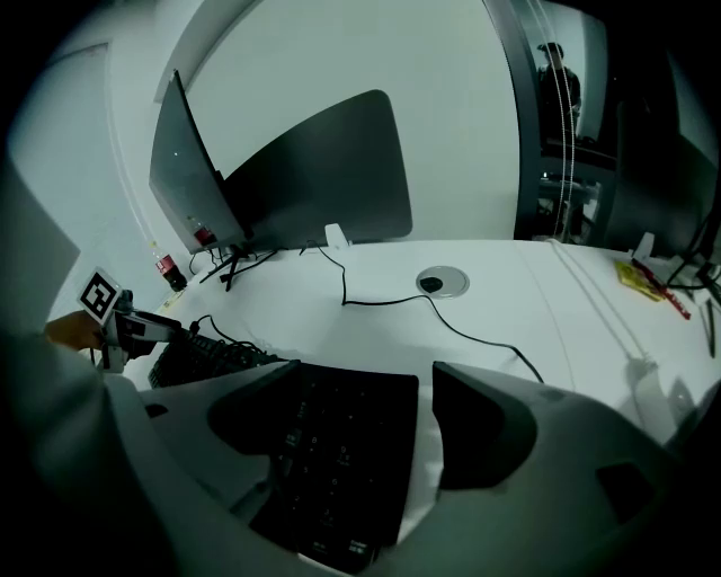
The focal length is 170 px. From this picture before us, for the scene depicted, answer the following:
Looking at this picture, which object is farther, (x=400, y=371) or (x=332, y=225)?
(x=332, y=225)

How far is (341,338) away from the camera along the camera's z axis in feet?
0.592

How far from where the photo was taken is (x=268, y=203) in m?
0.354

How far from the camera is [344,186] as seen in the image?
0.885 ft

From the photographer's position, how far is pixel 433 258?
0.252m

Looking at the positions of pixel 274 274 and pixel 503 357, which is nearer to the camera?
pixel 503 357

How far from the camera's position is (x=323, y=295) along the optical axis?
251 millimetres

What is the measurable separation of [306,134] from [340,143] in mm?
66

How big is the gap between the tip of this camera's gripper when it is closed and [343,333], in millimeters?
81

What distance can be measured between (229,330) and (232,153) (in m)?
0.669

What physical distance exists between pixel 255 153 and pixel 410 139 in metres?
0.355

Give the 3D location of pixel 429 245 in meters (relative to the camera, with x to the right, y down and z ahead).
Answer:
(0.120, -0.069, 0.287)

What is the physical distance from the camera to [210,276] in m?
0.525

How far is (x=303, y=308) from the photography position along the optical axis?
240 millimetres

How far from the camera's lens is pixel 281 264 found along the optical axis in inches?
15.68

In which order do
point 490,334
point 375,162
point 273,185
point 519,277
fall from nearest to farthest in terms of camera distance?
point 490,334, point 519,277, point 375,162, point 273,185

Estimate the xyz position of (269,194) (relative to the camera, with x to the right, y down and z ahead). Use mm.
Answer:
(-209, -202, 334)

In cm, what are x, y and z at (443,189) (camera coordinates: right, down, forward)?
(20.7, -23.9, 38.0)

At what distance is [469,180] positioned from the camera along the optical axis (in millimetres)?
342

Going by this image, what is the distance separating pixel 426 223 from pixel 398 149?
28.1 cm

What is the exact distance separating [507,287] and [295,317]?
0.903 feet

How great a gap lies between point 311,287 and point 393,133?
26.6 centimetres

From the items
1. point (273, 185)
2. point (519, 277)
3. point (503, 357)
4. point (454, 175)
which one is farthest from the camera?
point (454, 175)

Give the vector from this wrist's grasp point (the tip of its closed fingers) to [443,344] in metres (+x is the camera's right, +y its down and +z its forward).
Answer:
(0.082, 0.003, 0.037)

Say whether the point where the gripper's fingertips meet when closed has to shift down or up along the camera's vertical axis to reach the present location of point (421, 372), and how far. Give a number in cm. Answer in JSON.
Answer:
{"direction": "down", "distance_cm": 2.2}

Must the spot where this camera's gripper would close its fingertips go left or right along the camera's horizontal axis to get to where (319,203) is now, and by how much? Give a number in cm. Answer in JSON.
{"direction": "left", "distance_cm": 7.6}

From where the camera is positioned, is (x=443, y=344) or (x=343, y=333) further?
(x=343, y=333)
